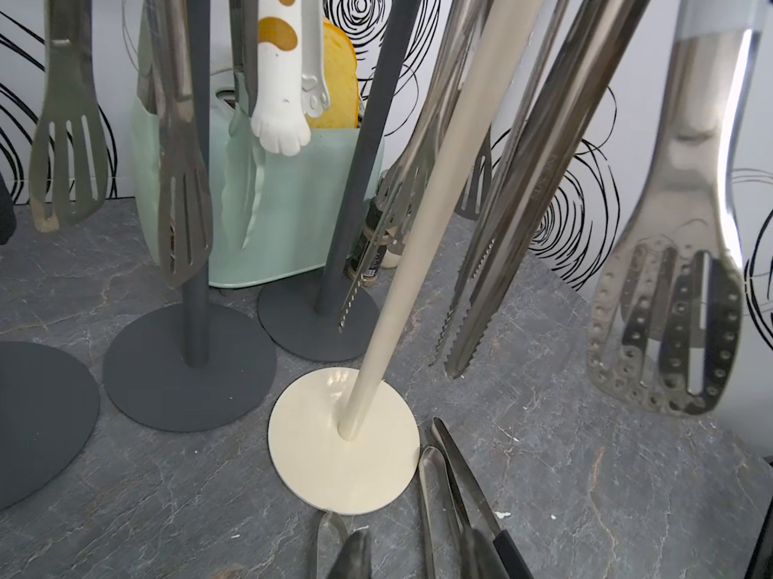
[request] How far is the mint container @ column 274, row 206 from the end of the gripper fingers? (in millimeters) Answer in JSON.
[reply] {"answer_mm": 371}
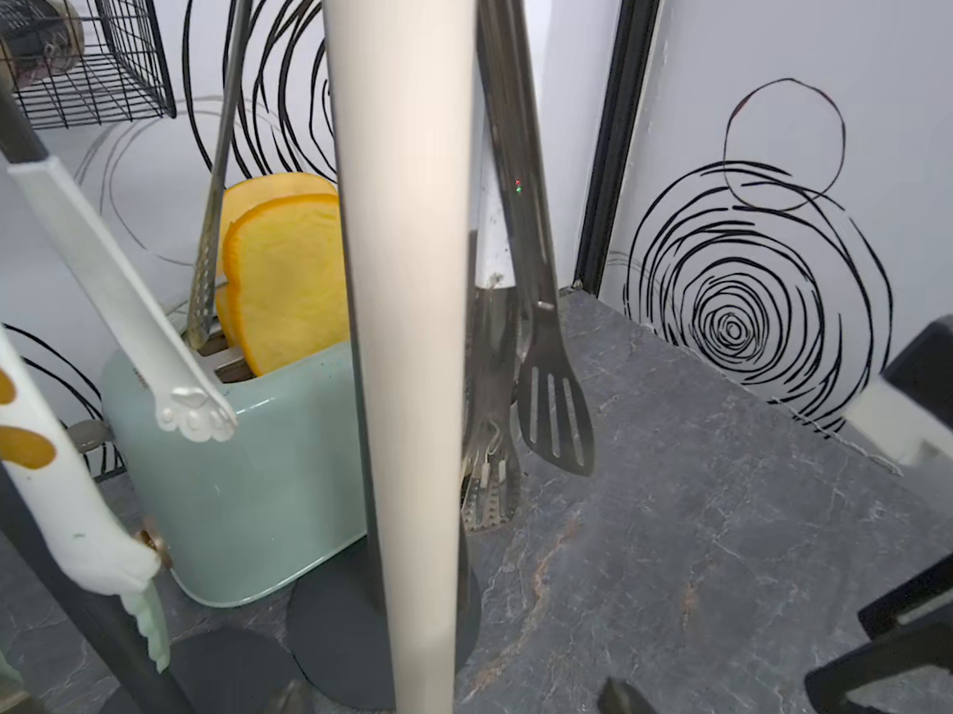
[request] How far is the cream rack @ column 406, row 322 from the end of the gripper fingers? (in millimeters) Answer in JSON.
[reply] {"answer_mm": 62}
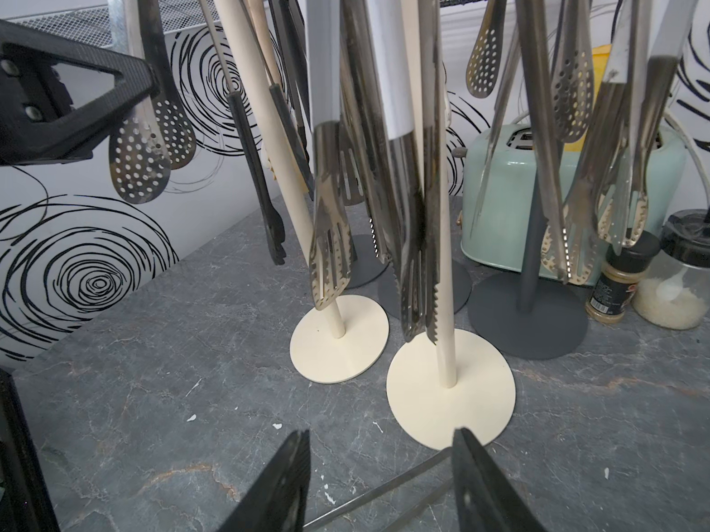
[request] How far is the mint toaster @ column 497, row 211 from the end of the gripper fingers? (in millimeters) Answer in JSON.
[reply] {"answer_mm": 354}
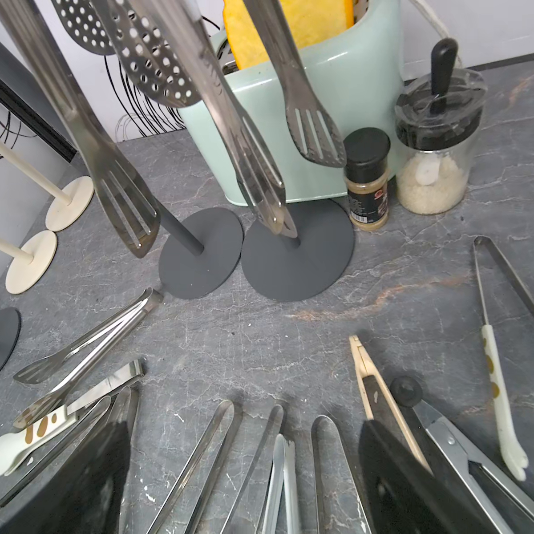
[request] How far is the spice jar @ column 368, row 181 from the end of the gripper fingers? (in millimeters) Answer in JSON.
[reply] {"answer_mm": 240}
